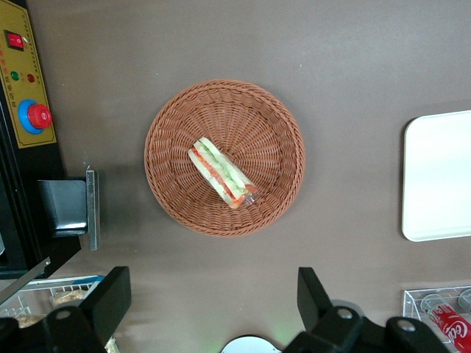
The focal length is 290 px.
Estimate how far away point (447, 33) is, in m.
0.505
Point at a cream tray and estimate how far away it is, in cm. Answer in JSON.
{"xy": [442, 176], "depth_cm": 57.3}
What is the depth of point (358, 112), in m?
0.545
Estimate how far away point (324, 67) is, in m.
0.525
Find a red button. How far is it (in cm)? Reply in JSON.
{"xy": [29, 110], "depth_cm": 47.8}
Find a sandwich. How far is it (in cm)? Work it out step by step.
Pixel: (221, 173)
Opposite edges: (211, 185), (233, 163)
Size in the image = √((233 - 211)² + (185 - 163)²) = 31 px
Real size ≈ 5.4 cm
Distance = focal length × real size / size in the image = 290 × 5.4 / 31 = 50.5 cm
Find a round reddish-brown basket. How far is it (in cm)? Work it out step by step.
Pixel: (169, 110)
Opposite edges: (144, 158), (305, 158)
Size in the image = 305 - 144 = 161 px
Real size ≈ 29.2 cm
Distance = focal length × real size / size in the image = 290 × 29.2 / 161 = 52.6 cm
